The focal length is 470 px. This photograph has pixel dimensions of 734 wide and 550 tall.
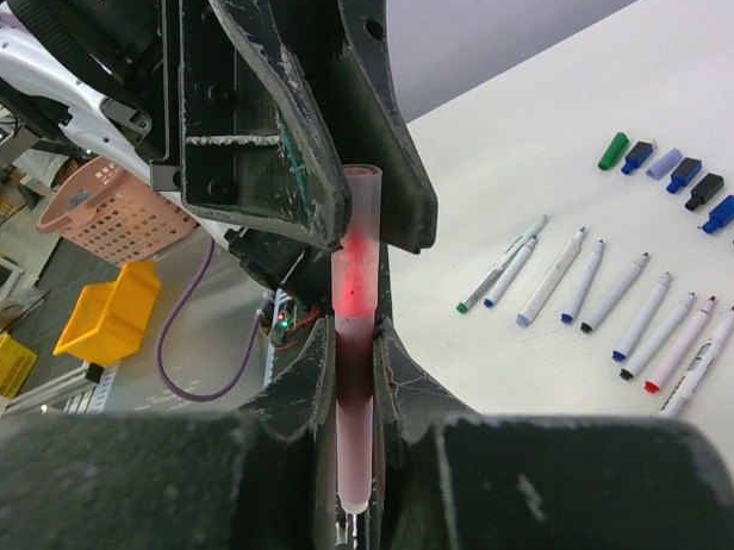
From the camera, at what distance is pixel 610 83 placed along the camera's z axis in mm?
519

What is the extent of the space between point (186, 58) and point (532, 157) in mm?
458

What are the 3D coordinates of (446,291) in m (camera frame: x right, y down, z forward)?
(0.082, 0.017, 0.485)

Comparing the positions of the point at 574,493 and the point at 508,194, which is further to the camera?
the point at 508,194

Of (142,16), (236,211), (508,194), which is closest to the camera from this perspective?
(236,211)

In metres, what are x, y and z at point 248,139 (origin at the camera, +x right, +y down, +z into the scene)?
(-0.033, -0.038, 0.129)

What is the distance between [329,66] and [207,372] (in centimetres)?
55.4

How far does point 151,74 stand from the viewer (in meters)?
0.226

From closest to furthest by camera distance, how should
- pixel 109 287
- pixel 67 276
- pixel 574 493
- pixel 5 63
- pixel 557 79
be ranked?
pixel 574 493, pixel 5 63, pixel 557 79, pixel 109 287, pixel 67 276

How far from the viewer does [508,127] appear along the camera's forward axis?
572 mm

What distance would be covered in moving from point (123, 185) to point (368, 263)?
2.604ft

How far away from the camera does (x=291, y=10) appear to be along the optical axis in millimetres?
147

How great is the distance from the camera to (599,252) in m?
0.411

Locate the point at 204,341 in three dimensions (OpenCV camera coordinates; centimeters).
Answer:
(-23.4, 9.5, 66.8)

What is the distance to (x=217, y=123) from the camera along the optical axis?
0.146 meters

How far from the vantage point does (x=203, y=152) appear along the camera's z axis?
0.475 ft

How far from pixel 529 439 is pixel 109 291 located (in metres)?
0.917

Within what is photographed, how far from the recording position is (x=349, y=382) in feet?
0.305

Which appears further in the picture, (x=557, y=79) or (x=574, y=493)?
(x=557, y=79)

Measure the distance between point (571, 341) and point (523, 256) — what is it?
10.0cm

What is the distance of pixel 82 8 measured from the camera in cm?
19.1

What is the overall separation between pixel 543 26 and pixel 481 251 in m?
0.381

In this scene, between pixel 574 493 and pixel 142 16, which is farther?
pixel 142 16
